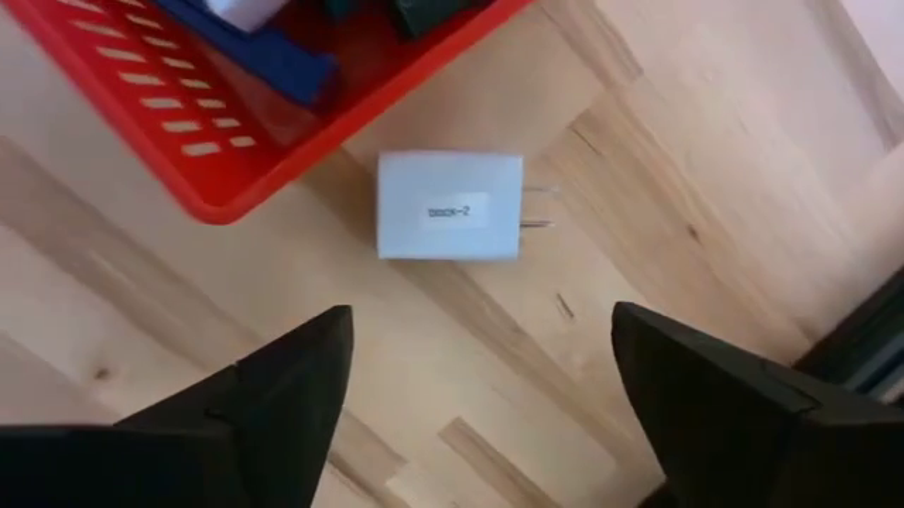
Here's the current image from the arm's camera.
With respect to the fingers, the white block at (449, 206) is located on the left.
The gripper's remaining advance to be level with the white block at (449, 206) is 1.9 in.
